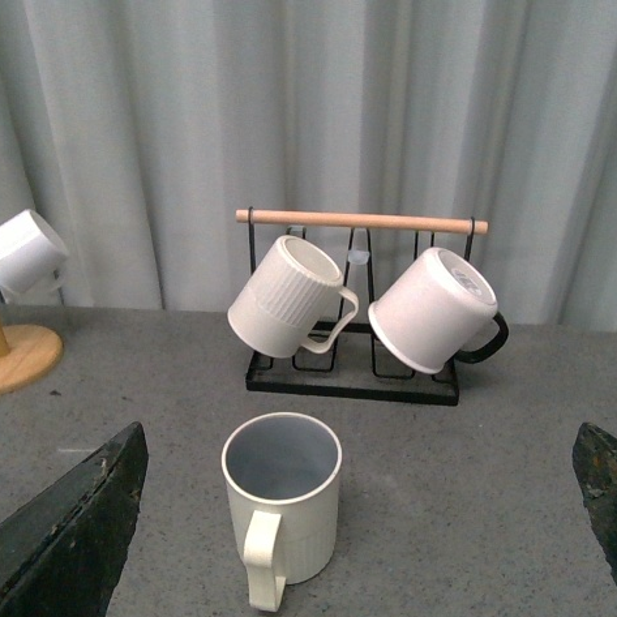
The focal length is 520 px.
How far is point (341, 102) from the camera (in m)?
0.565
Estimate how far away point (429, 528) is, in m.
0.413
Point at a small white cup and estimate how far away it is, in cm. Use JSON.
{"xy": [24, 248], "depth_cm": 52.8}
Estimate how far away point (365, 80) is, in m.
0.548
